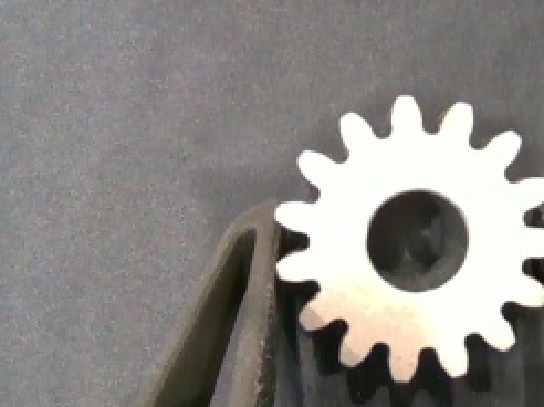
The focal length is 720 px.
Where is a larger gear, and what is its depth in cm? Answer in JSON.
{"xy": [363, 301], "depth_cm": 10.7}
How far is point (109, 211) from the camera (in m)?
0.127
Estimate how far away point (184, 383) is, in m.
0.085
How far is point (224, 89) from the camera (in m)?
0.125
